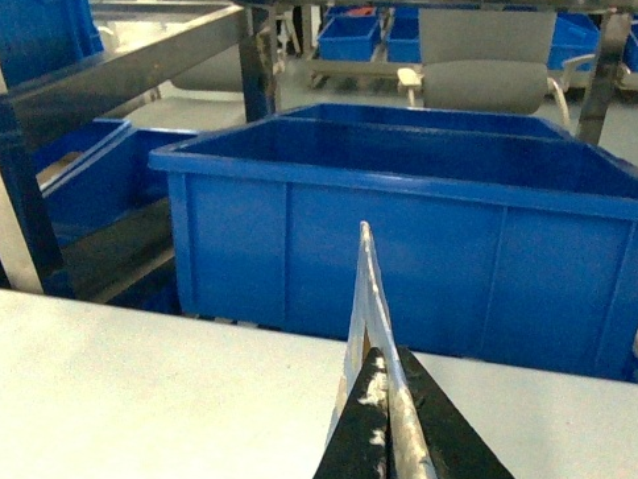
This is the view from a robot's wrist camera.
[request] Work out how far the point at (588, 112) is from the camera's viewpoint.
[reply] 98.6 centimeters, roughly.
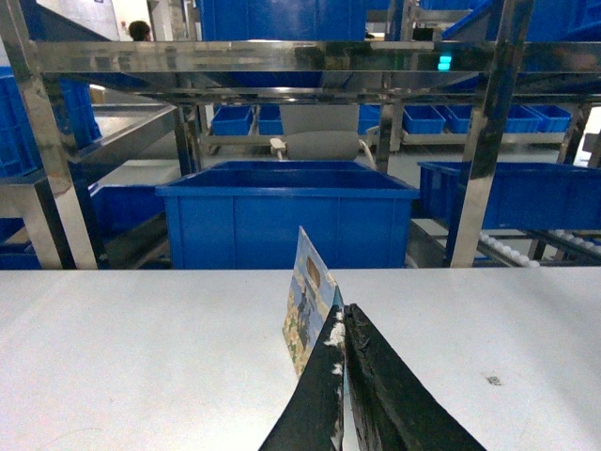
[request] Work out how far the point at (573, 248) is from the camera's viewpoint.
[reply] 98.6 centimeters, roughly.
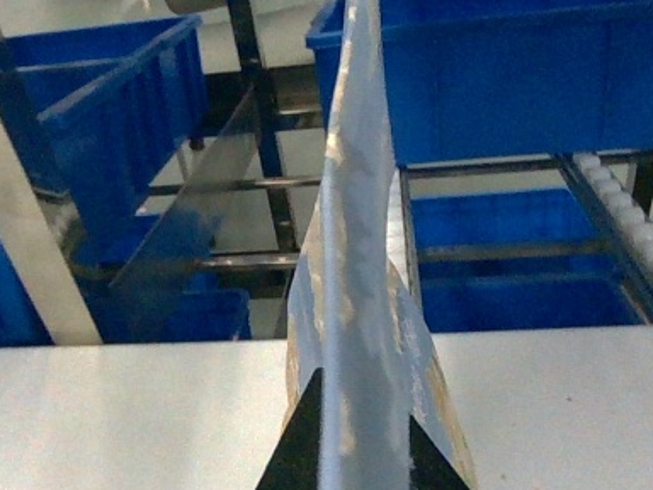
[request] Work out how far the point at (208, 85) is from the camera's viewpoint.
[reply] 111.7 centimeters, roughly.
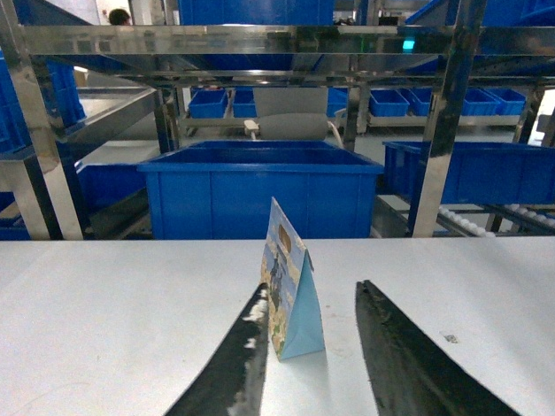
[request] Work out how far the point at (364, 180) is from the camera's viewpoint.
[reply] 69.3 centimeters, roughly.
